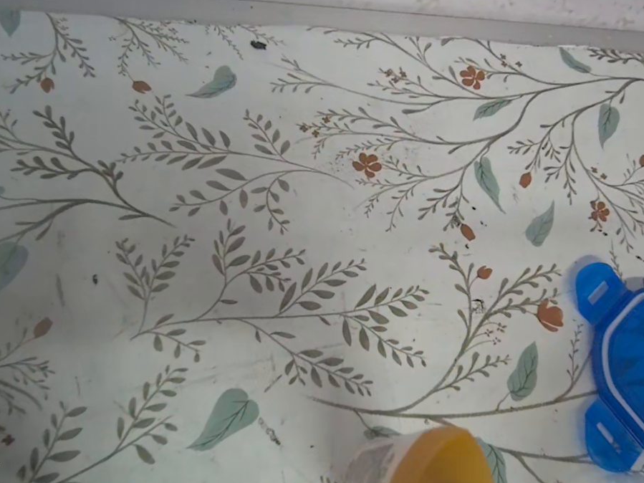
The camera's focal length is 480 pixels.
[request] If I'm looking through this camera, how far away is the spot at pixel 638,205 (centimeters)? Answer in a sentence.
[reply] From the viewpoint of this photo, the spot at pixel 638,205 is 26.0 cm away.
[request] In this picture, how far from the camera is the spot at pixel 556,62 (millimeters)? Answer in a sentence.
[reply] Looking through the camera, the spot at pixel 556,62 is about 293 mm away.
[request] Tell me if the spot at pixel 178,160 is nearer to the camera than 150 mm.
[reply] No
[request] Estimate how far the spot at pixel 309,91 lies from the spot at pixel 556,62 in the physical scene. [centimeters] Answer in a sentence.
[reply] A string stretched from the spot at pixel 556,62 to the spot at pixel 309,91 would measure 15.6 cm.
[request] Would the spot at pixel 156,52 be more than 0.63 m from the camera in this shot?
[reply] No
